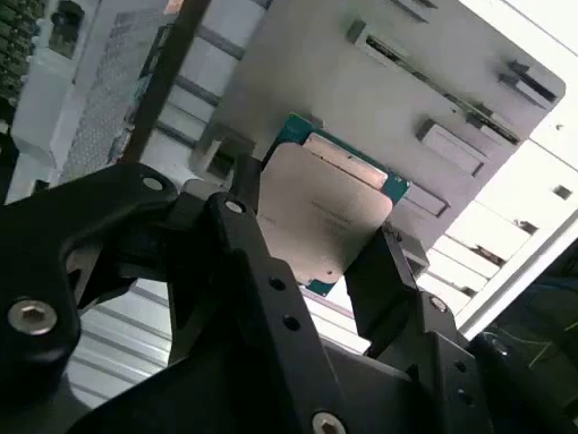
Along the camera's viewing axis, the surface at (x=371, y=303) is 13.9 cm out.
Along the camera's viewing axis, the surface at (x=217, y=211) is 10.8 cm out.
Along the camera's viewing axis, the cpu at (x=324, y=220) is 14.9 cm out.
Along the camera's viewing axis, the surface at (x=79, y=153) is 23.7 cm out.
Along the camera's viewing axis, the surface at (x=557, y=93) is 31.5 cm out.
